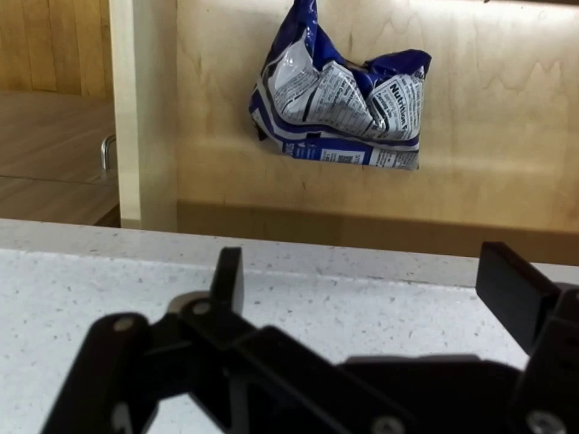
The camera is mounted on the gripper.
Q: Which is nearer to us in this shot, pixel (464, 45) or pixel (303, 229)?
A: pixel (464, 45)
Q: Which is nearer to us in this shot, pixel (310, 306) or pixel (112, 166)?
A: pixel (310, 306)
Q: What distance is pixel (202, 158) from the camera at (meters)? Just the number.
A: 0.350
Q: Along the viewing direction, how far away is pixel (510, 86) (meters)? Just the number.
A: 0.327
Q: Along the viewing direction, how far away is pixel (484, 59) (meters)? Just the number.
A: 0.320
Q: Could you tell me how far apart pixel (112, 166) and pixel (510, 86) really are (meters)? Just the number.
A: 0.372
